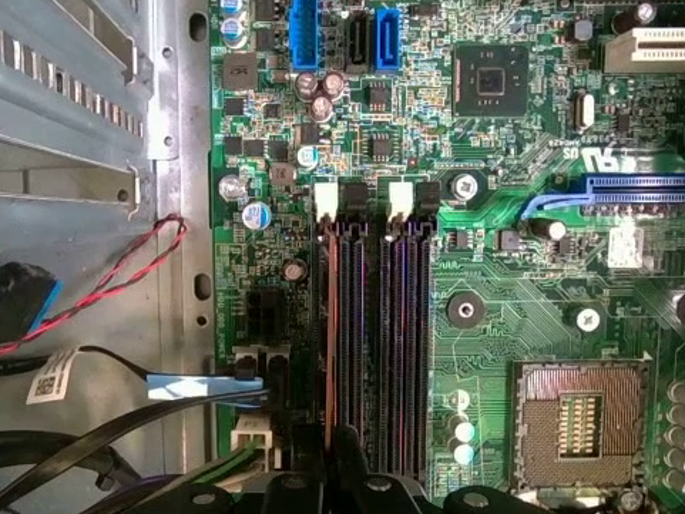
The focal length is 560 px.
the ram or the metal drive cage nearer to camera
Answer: the metal drive cage
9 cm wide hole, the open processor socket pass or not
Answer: yes
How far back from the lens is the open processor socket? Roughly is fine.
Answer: about 18 cm
